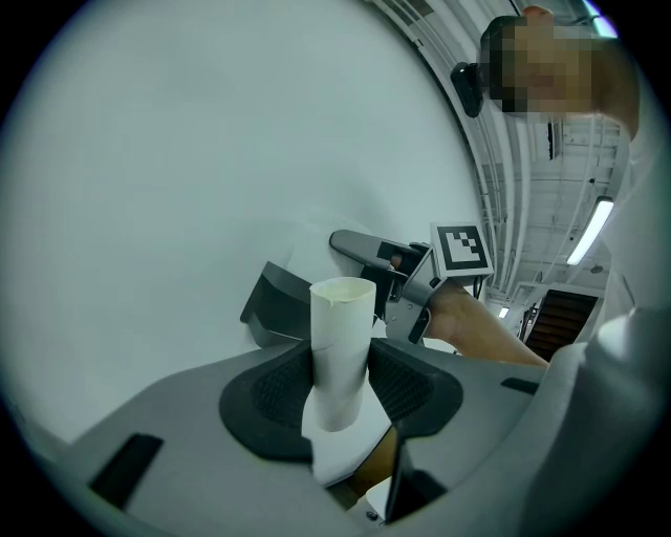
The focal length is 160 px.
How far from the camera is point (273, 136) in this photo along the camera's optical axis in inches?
7.42

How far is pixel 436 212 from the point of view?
1.750ft

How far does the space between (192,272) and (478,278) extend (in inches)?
13.43

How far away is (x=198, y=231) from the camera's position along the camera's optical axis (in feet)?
0.514

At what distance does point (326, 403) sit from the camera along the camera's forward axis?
0.277 ft

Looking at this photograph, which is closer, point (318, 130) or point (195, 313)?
point (195, 313)

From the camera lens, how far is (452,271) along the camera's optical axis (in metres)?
0.142

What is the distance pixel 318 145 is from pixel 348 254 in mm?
203

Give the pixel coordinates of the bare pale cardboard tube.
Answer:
(341, 330)

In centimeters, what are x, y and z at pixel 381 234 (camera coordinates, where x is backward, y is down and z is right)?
(-34.8, -7.4, 9.9)

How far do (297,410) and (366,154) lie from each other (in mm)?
403

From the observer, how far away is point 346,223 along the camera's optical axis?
288mm

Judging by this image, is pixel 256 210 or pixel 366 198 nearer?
pixel 256 210

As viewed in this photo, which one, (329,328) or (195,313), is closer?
(329,328)

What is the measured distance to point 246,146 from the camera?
171 mm

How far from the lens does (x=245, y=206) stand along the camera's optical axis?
0.187m

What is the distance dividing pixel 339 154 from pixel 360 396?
0.343m

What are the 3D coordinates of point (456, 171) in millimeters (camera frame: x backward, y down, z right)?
(-712, -559, 697)
